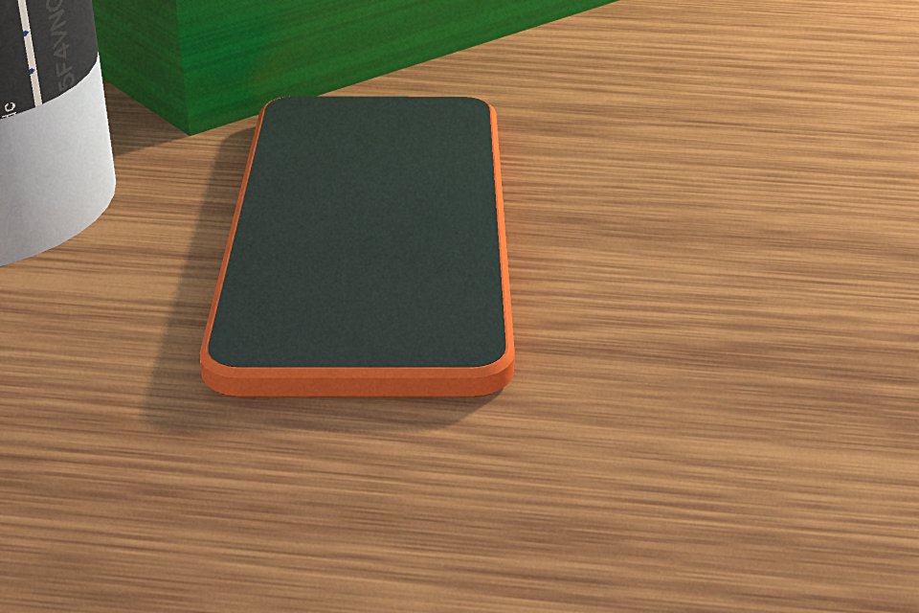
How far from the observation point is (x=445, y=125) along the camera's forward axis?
0.43 metres

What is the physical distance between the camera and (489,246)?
14.43 inches

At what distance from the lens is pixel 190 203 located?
1.318 ft

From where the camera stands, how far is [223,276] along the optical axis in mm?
354

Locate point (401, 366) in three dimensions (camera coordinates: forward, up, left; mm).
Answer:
(321, -13, 13)

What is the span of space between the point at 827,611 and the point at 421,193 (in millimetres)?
169

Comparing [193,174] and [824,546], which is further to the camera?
[193,174]

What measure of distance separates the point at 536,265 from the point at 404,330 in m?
0.06

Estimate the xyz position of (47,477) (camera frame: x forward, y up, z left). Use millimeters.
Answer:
(301, -36, 86)

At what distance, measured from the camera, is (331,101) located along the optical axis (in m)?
0.44

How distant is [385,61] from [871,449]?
0.23 meters

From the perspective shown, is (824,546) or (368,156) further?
(368,156)

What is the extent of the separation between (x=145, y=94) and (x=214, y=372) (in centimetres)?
16.0

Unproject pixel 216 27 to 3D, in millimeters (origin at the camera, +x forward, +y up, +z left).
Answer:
(427, 83, 72)

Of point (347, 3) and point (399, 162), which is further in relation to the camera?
point (347, 3)

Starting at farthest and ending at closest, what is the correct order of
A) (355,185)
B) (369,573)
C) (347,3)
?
(347,3) → (355,185) → (369,573)

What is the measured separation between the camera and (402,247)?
1.200ft

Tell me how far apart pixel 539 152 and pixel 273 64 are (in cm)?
8.8

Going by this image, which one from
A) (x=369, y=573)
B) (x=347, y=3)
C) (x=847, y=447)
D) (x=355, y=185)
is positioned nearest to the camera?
(x=369, y=573)

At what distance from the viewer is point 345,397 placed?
0.32 metres

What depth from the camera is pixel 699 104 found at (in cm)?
46.0

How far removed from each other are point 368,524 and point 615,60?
248mm

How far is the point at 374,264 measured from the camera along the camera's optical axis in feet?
1.18
